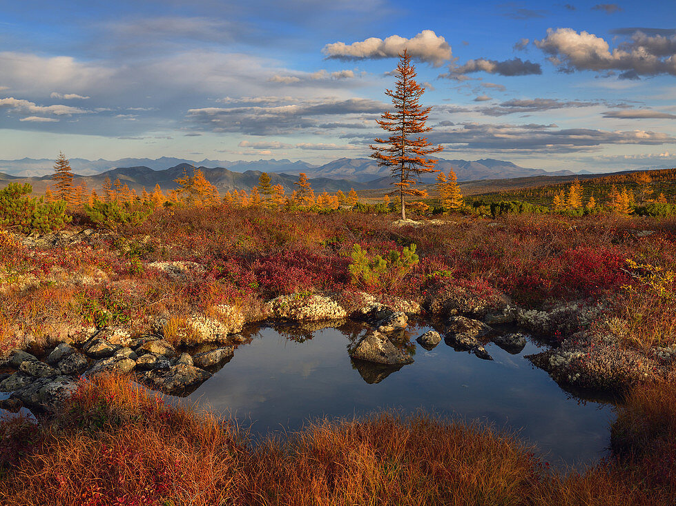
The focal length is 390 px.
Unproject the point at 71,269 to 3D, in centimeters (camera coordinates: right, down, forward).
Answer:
(-925, 59, 1317)

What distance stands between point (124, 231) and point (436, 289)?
13756mm

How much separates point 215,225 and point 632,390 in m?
16.4

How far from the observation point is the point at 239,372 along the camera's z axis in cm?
872

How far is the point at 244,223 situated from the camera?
1961cm

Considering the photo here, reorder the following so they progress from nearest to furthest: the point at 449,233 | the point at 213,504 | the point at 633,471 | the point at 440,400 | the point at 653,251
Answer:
the point at 213,504, the point at 633,471, the point at 440,400, the point at 653,251, the point at 449,233

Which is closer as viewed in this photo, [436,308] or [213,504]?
[213,504]

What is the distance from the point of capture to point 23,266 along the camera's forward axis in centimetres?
1280

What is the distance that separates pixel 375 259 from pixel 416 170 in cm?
2863

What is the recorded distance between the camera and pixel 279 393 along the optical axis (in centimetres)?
780

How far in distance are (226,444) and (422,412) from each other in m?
3.43

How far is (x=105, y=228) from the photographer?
1816 cm

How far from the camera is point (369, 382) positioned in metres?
8.31

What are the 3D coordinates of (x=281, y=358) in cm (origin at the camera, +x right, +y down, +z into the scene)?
(-141, 262, 956)

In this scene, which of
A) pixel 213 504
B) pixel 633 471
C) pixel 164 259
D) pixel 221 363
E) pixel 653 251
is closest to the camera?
pixel 213 504

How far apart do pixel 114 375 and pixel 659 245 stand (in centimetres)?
1672

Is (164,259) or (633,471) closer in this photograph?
(633,471)

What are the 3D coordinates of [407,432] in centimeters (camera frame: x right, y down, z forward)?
(98, 254, 546)

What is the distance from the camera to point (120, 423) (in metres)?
5.65

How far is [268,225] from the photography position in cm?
1947

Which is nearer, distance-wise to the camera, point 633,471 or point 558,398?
point 633,471

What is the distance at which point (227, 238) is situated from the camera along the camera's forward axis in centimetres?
1733

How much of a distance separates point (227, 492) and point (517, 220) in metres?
20.6
